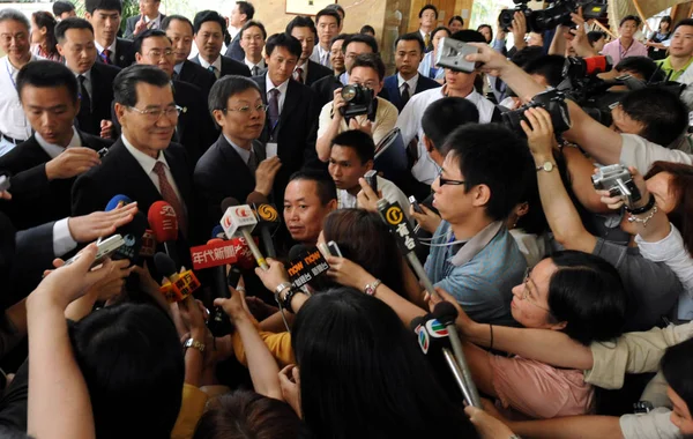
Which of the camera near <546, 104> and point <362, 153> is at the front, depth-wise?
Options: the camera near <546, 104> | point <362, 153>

the camera near <546, 104>

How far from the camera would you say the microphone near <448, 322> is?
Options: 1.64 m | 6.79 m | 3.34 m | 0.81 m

1.64 m

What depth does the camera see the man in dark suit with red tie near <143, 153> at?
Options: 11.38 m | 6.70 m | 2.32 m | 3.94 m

2.32 m

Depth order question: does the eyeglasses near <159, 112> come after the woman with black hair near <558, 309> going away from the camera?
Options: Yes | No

Yes

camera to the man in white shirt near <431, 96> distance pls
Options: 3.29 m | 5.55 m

3.29 m

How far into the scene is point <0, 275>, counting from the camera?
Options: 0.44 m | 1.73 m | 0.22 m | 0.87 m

1.73 m

